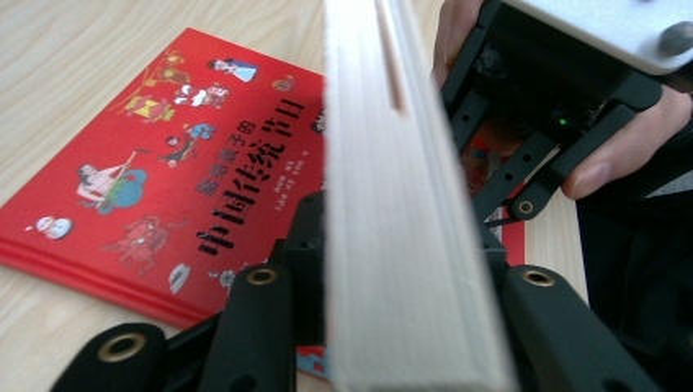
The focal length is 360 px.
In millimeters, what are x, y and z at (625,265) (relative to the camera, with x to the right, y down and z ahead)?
(241, 60, 305)

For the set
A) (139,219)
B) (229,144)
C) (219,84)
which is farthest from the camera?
(219,84)

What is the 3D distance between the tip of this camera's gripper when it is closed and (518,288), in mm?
52

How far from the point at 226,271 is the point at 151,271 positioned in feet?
0.102

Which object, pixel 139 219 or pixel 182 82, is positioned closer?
pixel 139 219

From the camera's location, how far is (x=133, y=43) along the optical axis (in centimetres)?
23.9

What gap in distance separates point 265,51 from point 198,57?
0.171ft

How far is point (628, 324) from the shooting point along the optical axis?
0.263 m

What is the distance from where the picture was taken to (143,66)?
22.9 centimetres

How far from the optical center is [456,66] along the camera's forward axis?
14.6 centimetres

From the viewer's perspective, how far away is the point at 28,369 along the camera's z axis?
13.5 centimetres

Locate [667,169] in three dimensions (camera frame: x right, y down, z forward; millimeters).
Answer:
(340, -29, 372)

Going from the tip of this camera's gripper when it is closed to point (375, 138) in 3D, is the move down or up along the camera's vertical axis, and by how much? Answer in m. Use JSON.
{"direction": "up", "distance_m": 0.020}

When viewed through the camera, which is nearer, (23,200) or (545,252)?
(23,200)

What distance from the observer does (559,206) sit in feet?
0.764

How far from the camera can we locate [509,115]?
0.507 ft

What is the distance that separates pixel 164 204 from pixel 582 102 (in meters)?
0.183

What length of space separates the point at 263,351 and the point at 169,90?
19.9 centimetres

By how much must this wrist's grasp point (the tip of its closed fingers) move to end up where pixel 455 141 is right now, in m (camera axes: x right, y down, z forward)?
(0.037, -0.031, 0.037)

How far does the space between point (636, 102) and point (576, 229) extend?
0.122m

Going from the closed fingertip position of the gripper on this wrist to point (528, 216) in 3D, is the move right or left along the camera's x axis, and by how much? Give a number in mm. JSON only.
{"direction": "right", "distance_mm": 62}

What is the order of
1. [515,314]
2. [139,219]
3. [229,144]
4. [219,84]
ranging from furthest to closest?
[219,84]
[229,144]
[139,219]
[515,314]

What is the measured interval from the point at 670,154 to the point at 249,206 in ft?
1.403

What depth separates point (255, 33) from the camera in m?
0.269

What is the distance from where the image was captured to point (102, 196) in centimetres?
16.5

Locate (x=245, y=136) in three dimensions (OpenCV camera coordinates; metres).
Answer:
(-0.057, -0.034, 0.201)

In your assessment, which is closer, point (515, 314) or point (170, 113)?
point (515, 314)
